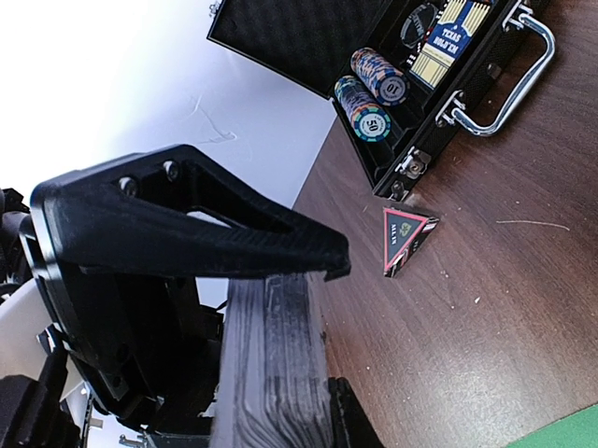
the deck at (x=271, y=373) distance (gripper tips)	3.3 cm
